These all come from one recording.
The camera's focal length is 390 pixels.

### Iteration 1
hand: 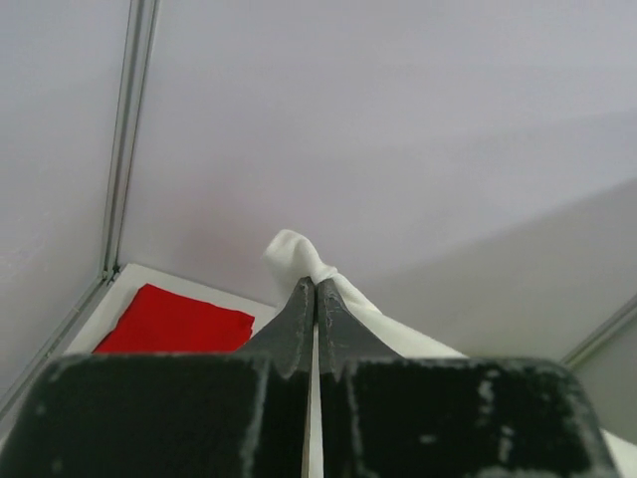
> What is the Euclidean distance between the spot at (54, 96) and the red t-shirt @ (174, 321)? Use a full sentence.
The actual distance between the spot at (54, 96) and the red t-shirt @ (174, 321) is close to 436 mm.
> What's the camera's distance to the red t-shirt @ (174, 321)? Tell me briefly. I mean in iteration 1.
The depth of the red t-shirt @ (174, 321) is 749 mm.

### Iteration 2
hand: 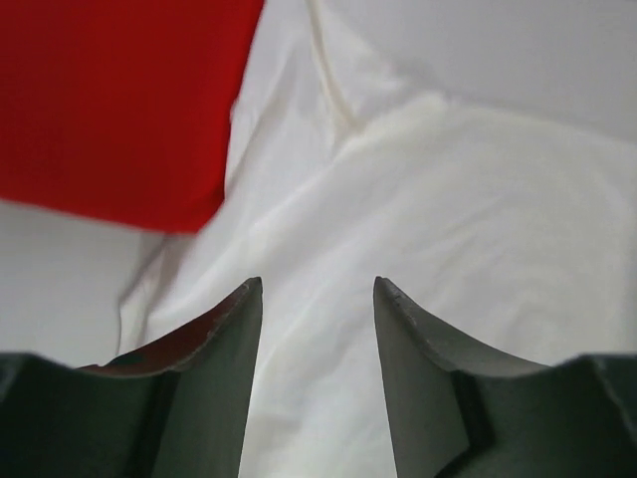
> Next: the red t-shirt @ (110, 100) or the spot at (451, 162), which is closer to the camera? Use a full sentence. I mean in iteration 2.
Between the red t-shirt @ (110, 100) and the spot at (451, 162), the one that comes first in depth is the red t-shirt @ (110, 100).
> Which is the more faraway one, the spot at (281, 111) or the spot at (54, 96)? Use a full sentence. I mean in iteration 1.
Out of the spot at (281, 111) and the spot at (54, 96), the one further from the camera is the spot at (281, 111).

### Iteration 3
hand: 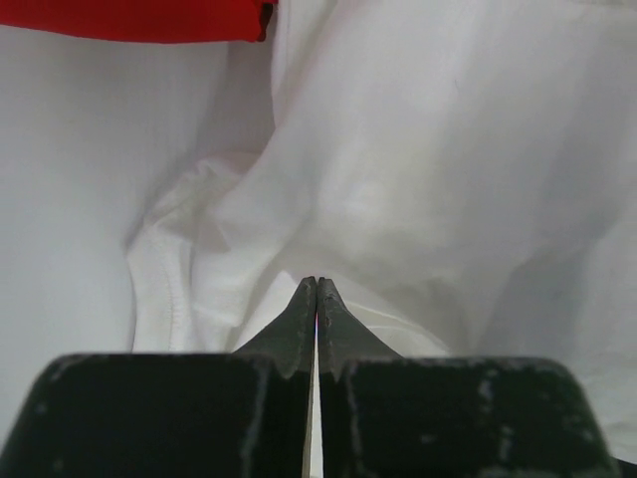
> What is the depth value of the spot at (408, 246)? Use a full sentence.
Seen from the camera, the spot at (408, 246) lies at a depth of 181 mm.
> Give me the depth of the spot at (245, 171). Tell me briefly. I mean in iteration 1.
The depth at the spot at (245, 171) is 751 mm.
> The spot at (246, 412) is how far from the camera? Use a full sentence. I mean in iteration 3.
Seen from the camera, the spot at (246, 412) lies at a depth of 31 mm.
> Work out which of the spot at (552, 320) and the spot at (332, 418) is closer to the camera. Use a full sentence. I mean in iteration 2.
Between the spot at (332, 418) and the spot at (552, 320), the nearer to the camera turns out to be the spot at (332, 418).
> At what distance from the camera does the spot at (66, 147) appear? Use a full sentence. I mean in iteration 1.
The spot at (66, 147) appears at a camera distance of 546 mm.
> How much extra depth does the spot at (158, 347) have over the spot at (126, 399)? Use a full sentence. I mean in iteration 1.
The spot at (158, 347) is more remote from the camera than the spot at (126, 399) by 664 mm.
